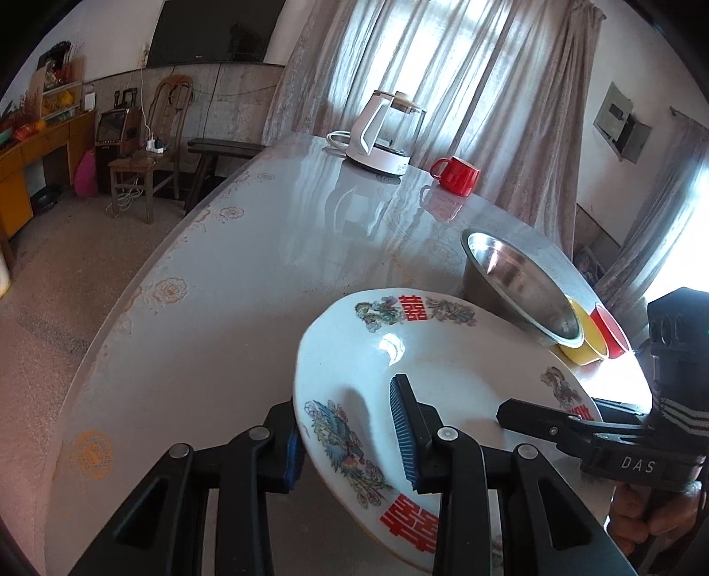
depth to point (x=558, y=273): 51 centimetres.
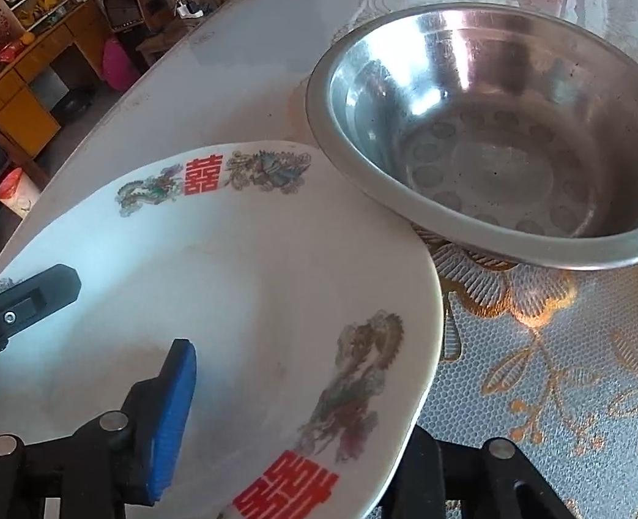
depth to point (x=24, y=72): 165 centimetres.
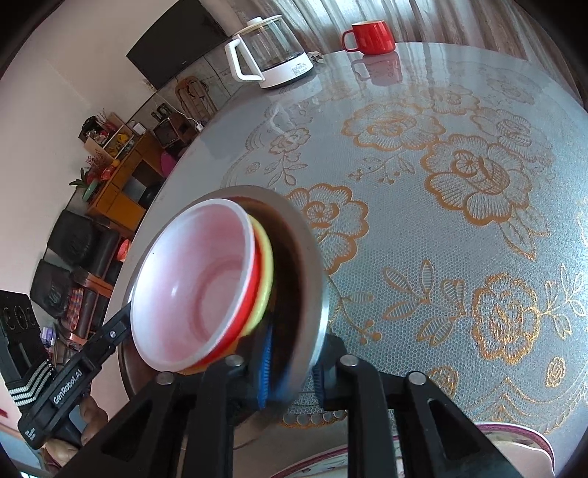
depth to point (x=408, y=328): 11 centimetres.
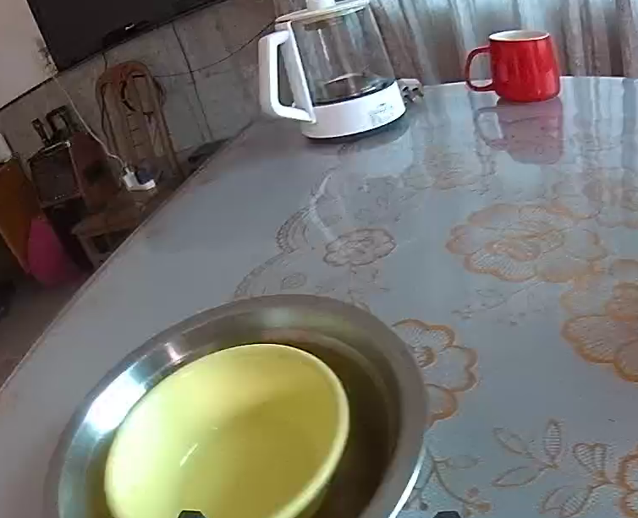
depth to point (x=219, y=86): 210 centimetres.
